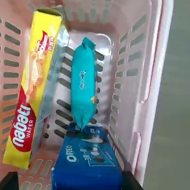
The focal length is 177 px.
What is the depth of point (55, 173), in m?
0.143
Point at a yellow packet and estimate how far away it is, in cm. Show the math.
Location: (35, 107)
Edge pixels: (20, 168), (54, 9)
Apparent span = √((54 − 20)² + (168 − 9)²) = 163 px
Actual span ≈ 20.4 cm
Distance from the camera = focal length × actual span ÷ apparent span = 177 × 20.4 ÷ 163 = 22.2 cm
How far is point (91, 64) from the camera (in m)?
0.249
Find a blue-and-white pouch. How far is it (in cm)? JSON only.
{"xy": [87, 171], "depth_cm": 14.6}
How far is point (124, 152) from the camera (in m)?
0.190
